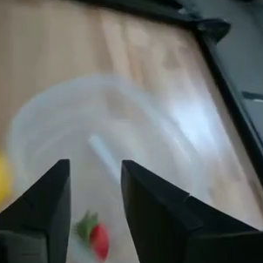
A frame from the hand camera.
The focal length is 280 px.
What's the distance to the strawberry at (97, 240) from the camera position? 22.2 centimetres
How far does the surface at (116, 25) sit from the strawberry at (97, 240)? 32.1 centimetres
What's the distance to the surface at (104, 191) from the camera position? 27.6 centimetres
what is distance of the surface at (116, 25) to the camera 42.8 centimetres
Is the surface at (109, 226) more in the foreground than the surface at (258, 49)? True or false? True
